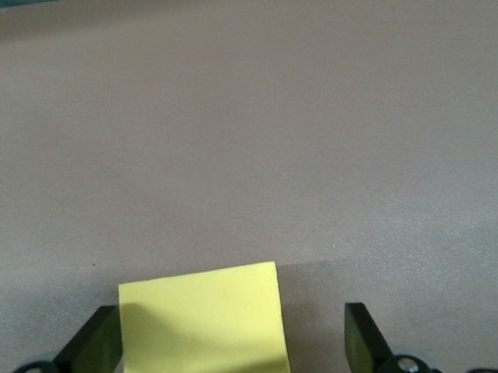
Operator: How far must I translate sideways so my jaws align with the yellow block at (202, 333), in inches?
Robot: left 0.4
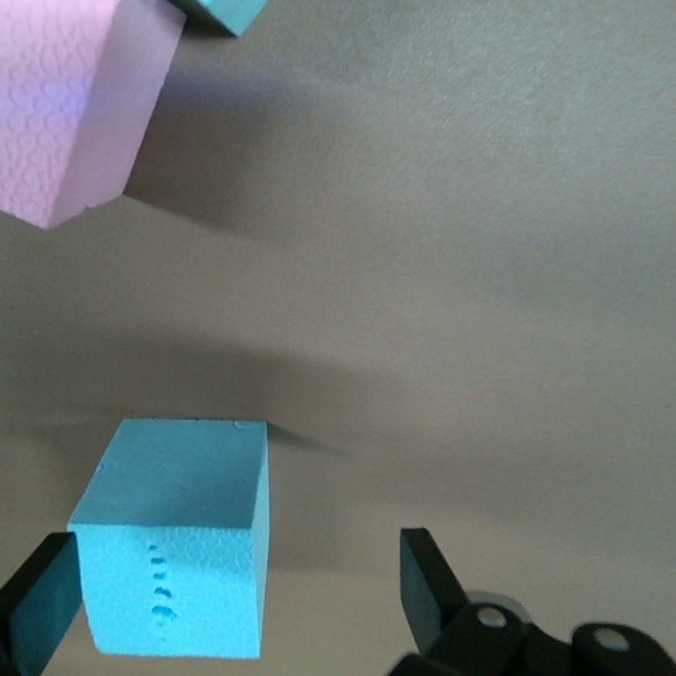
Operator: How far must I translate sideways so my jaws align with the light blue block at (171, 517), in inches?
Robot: left 0.9
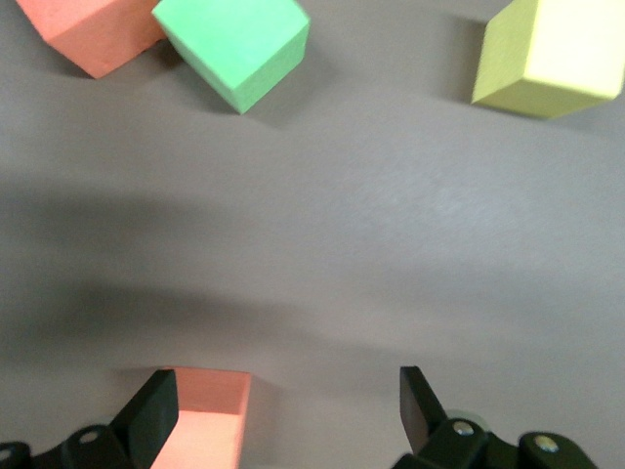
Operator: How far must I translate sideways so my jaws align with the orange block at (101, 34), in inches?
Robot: left 4.4
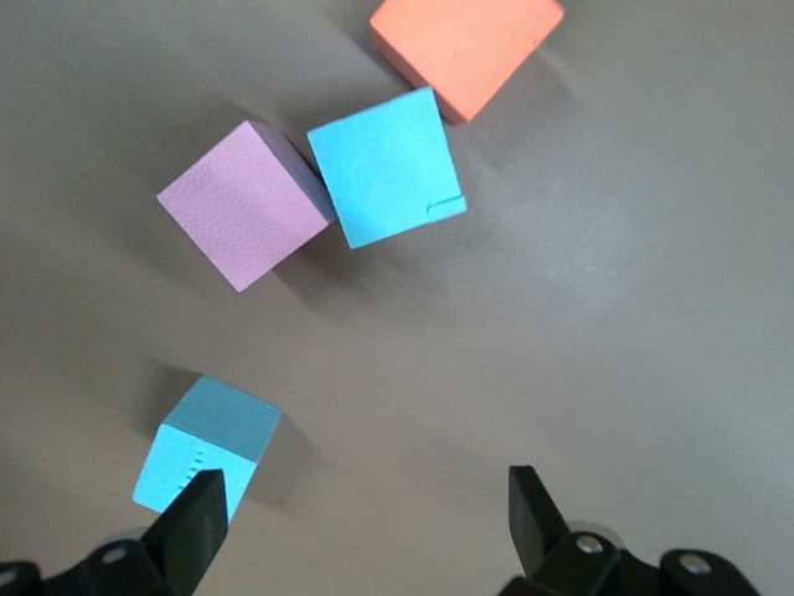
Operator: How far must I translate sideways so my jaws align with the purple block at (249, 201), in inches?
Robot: left 2.4
